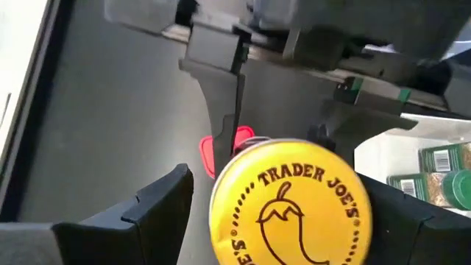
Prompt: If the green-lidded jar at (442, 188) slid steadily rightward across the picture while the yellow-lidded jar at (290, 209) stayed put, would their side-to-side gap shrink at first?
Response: no

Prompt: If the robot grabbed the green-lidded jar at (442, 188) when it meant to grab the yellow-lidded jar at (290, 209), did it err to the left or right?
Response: right

